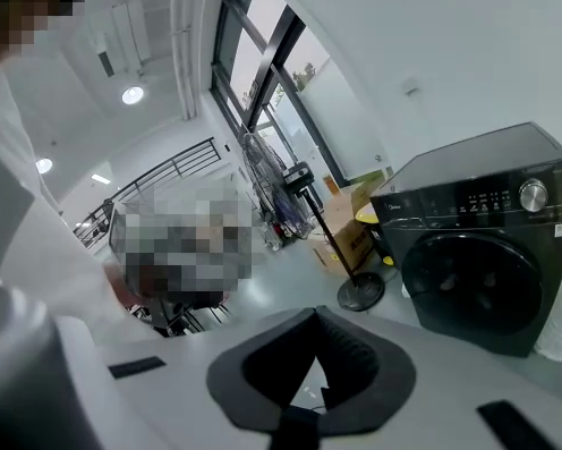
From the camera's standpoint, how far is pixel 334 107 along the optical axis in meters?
1.558

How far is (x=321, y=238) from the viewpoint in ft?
5.137

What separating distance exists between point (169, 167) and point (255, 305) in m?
4.681

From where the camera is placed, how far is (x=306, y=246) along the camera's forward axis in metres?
2.899

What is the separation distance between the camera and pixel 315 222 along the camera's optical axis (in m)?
1.957

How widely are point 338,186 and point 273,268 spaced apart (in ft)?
5.731

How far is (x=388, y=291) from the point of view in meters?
1.081

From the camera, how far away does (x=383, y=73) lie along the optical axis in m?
0.746

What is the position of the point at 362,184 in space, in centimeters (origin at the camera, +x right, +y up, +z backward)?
(81.1, 42.2, -158.1)

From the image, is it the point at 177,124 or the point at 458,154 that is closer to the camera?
the point at 458,154

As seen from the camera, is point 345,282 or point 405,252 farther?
point 345,282

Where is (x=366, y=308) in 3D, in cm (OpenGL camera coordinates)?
(61.1, -62.9, -108.3)

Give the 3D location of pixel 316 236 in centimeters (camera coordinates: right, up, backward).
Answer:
(35.1, -11.3, -166.8)

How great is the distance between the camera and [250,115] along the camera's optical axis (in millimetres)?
2947

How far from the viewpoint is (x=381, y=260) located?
1427 mm

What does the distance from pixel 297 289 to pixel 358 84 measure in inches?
80.72

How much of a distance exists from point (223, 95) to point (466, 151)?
494.6cm

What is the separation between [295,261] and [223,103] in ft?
14.098

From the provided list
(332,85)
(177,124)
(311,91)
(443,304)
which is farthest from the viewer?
(177,124)

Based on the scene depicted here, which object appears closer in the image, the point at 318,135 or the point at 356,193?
the point at 356,193

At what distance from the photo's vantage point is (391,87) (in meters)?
0.767

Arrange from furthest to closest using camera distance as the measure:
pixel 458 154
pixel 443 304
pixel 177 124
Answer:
pixel 177 124 → pixel 443 304 → pixel 458 154

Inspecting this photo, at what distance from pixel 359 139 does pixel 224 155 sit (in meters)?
4.349
